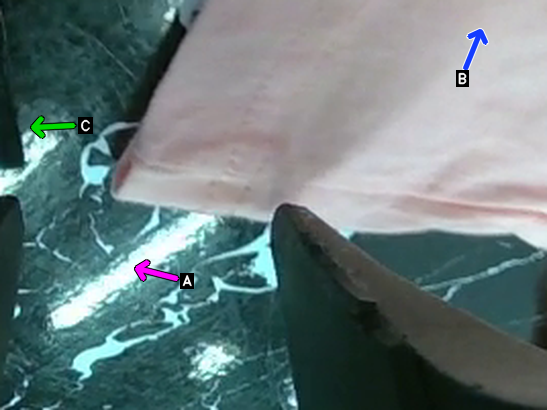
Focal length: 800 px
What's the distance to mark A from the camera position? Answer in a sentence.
I'd estimate 18.2 cm.

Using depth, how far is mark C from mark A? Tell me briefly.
Around 5.3 cm.

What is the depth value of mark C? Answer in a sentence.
That's 13.9 cm.

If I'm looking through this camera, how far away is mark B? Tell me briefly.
Close to 14.3 cm.

